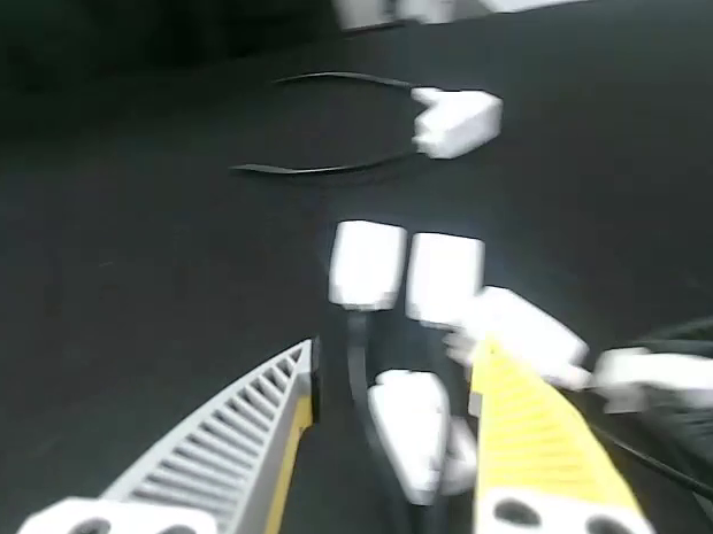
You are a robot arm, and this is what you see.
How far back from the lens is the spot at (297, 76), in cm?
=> 39 cm.
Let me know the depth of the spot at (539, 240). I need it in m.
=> 0.30 m.
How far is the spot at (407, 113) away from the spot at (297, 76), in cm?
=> Straight line: 9 cm.
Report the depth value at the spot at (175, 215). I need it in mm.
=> 307 mm.
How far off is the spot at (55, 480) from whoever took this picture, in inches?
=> Its depth is about 9 in.
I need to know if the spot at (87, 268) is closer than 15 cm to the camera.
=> Nope.
